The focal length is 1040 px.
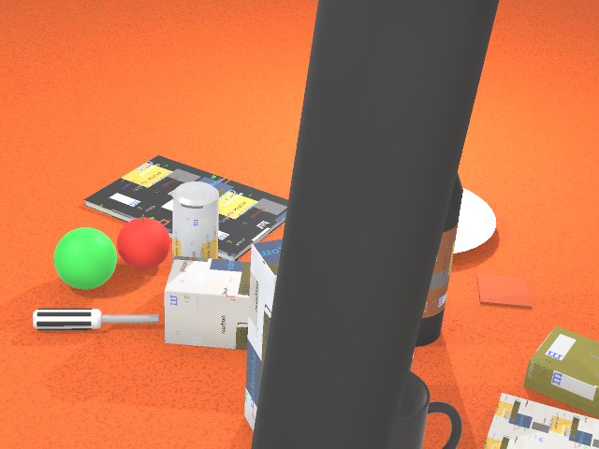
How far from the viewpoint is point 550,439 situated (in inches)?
40.01

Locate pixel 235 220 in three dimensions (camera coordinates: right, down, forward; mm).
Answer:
(-85, -6, 1376)

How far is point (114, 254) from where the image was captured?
122.0cm

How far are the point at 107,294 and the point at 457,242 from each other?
1.498ft

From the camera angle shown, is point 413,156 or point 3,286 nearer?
point 413,156

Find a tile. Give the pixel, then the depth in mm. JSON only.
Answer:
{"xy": [504, 291], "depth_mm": 1278}

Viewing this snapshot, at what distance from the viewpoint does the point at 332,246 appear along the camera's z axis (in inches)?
19.81

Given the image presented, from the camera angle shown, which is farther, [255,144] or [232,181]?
[255,144]

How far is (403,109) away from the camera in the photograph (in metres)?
0.461

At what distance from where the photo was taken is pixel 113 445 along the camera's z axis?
1.011 meters

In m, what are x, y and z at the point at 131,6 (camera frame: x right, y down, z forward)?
(-0.341, -0.443, 2.101)

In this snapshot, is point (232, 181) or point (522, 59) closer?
point (232, 181)

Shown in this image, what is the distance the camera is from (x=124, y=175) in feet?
4.808

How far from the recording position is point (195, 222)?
117.4 centimetres

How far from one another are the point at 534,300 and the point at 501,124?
50.7 cm

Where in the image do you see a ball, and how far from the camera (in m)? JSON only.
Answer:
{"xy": [85, 258], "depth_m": 1.190}

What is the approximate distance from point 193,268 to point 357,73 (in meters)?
0.723

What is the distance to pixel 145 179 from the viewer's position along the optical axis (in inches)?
57.46

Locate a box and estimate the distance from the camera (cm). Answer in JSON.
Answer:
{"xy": [580, 372], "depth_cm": 109.6}

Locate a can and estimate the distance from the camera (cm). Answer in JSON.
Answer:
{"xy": [196, 220], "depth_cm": 117.3}

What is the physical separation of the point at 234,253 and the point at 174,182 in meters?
0.201
